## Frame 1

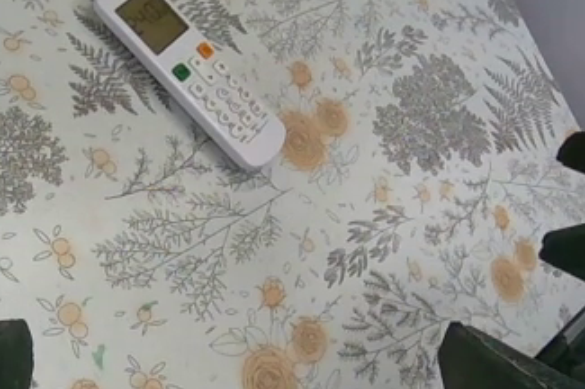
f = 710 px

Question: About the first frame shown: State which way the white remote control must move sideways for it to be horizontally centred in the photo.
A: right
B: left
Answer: A

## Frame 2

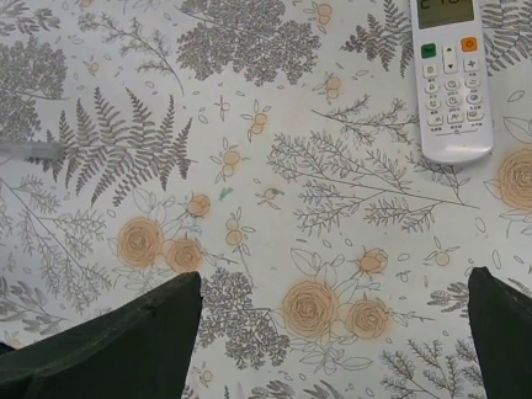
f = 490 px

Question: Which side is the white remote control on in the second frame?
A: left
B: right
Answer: B

